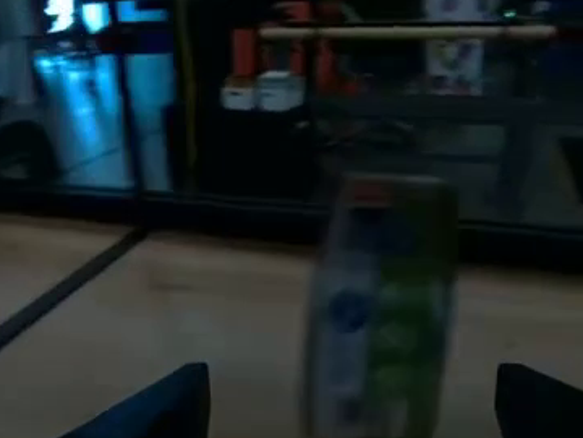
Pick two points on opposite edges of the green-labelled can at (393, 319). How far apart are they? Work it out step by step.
Actual span ≈ 3.4 cm
Endpoints: (308, 308), (449, 327)
Apparent span = sqrt((449 - 308)^2 + (327 - 308)^2) = 142 px
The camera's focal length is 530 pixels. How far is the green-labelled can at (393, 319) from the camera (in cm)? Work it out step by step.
Depth = focal length * actual span / apparent span = 530 * 3.4 / 142 = 12.7 cm
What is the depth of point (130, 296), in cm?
26.1
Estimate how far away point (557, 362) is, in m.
0.207
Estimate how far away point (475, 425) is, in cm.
17.8
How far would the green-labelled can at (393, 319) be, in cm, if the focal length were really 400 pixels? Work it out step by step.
Depth = focal length * actual span / apparent span = 400 * 3.4 / 142 = 9.6 cm
